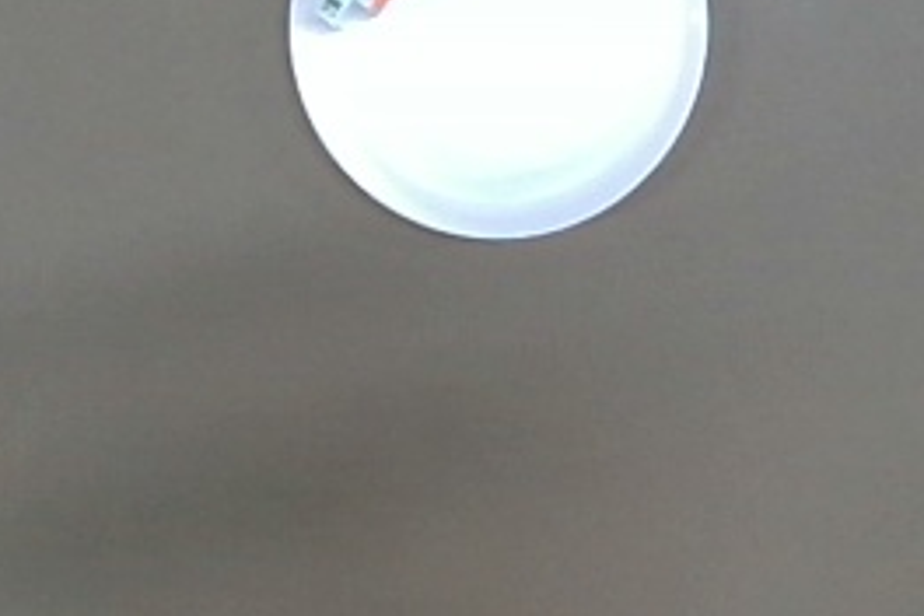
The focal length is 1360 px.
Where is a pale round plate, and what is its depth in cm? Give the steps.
Position in the image: (523, 85)
Edge pixels: (292, 26), (705, 26)
Size in pixels = 705 − 292 = 413 px
Real size ≈ 18.2 cm
Depth = focal length × real size / size in pixels = 1360 × 18.2 / 413 = 59.9 cm
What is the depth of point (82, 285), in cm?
64.4
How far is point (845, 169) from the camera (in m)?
0.62
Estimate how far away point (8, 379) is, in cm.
65.5
